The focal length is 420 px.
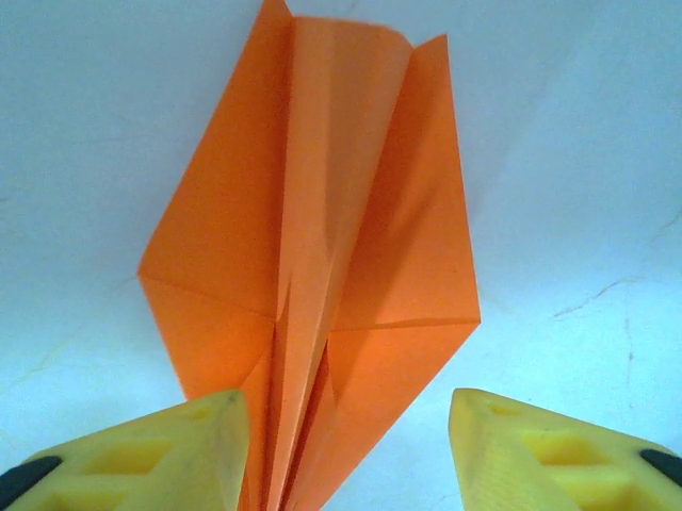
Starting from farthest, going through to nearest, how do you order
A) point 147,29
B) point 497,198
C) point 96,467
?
point 497,198 → point 147,29 → point 96,467

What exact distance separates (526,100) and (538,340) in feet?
0.32

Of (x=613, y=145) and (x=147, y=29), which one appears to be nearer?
(x=147, y=29)

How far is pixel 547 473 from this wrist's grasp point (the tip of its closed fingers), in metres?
0.04

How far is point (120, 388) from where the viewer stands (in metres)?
0.15

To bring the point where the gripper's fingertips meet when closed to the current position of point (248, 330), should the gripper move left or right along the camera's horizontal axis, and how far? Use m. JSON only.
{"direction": "left", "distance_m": 0.031}

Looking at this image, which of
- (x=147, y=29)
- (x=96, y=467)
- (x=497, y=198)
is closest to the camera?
(x=96, y=467)

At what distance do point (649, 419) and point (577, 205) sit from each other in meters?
0.11

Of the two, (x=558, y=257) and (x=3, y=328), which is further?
(x=558, y=257)

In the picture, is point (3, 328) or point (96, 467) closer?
point (96, 467)

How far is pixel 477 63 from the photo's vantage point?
0.16 metres

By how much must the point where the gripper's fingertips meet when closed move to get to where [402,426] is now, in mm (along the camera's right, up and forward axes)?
(23, -35, 76)

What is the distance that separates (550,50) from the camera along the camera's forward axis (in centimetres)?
16.3

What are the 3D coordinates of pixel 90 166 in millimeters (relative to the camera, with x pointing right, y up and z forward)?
(-85, 30, 140)

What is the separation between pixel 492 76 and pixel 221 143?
0.349 ft

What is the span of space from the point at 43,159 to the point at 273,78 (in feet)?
0.27

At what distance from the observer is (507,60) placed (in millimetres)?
160

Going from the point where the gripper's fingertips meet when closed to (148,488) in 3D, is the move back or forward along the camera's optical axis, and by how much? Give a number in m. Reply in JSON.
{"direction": "back", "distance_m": 0.037}

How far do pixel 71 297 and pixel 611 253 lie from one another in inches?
8.30

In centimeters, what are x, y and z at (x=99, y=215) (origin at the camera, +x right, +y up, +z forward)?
(-8.2, 1.3, 14.2)

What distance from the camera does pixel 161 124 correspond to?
0.466 ft

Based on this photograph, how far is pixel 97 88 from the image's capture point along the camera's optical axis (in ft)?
0.45

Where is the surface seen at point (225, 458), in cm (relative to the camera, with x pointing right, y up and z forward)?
(-2.2, -3.9, 7.9)

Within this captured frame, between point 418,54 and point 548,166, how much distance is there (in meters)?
0.07

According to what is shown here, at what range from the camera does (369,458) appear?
16.9cm

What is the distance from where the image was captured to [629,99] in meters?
0.17

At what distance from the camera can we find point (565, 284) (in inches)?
6.88
